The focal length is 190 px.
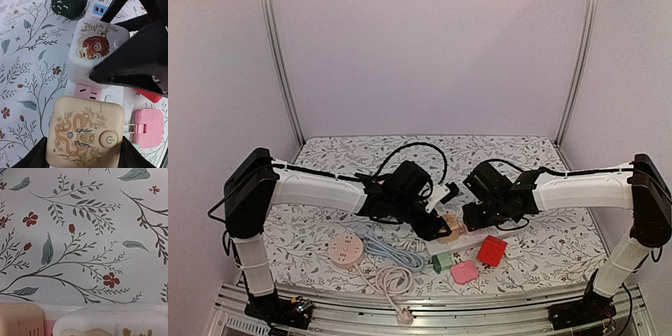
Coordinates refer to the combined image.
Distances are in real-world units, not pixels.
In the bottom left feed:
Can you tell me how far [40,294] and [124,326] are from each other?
11.8 centimetres

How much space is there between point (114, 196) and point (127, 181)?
22 millimetres

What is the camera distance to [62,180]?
19.6 centimetres

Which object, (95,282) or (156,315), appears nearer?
(156,315)

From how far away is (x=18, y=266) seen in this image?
18.5 cm

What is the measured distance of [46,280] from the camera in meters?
0.177

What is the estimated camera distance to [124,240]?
171mm

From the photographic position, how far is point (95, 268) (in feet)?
0.560

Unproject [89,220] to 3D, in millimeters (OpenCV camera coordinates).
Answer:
(5, -31, 181)

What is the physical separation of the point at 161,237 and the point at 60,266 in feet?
0.328

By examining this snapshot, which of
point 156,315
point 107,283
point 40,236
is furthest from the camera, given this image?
point 40,236

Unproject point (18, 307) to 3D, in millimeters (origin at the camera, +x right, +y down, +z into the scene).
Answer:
(-41, 33, 108)

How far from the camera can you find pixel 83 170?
0.639ft

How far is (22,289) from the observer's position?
0.589 feet

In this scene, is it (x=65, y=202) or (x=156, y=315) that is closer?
(x=156, y=315)

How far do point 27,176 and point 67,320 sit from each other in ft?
0.612

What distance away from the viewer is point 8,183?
0.210 metres
